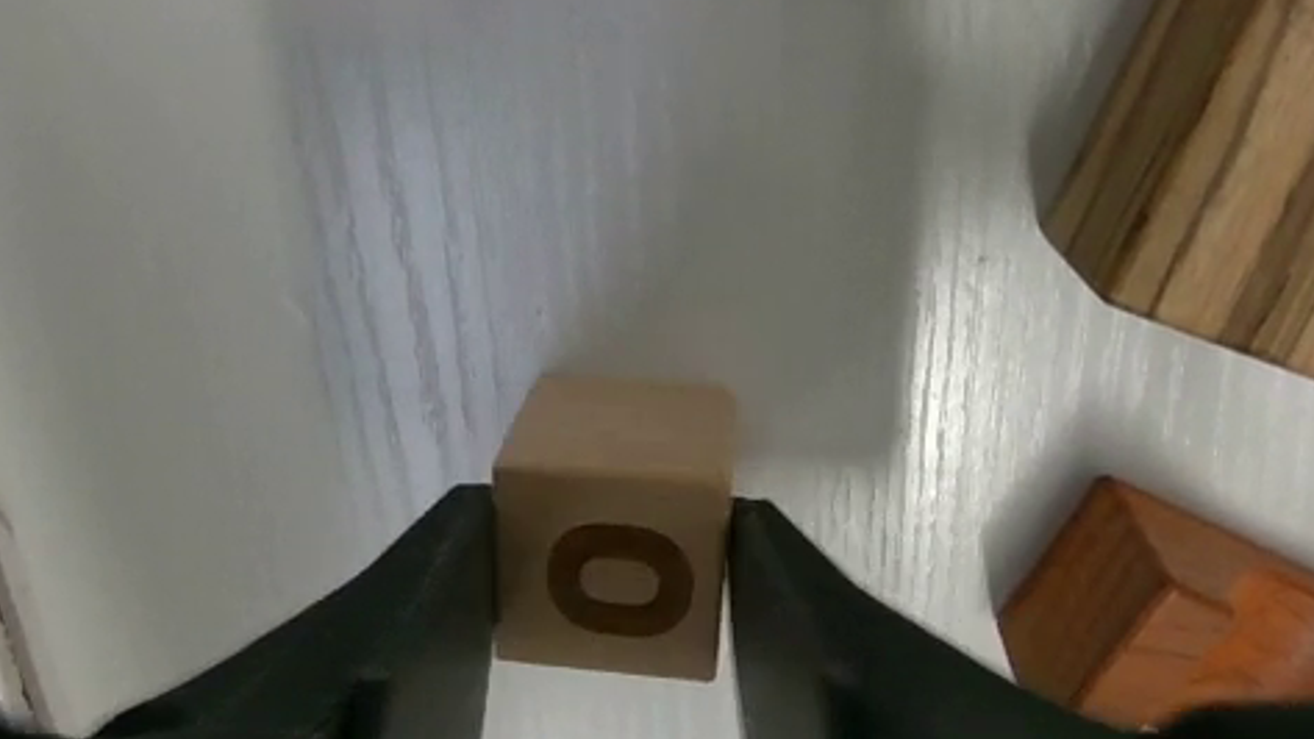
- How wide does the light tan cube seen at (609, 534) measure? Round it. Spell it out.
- Three centimetres
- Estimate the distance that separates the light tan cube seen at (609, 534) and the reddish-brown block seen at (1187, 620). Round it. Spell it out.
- Seven centimetres
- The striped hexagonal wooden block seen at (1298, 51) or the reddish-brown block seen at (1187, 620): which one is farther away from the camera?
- The reddish-brown block
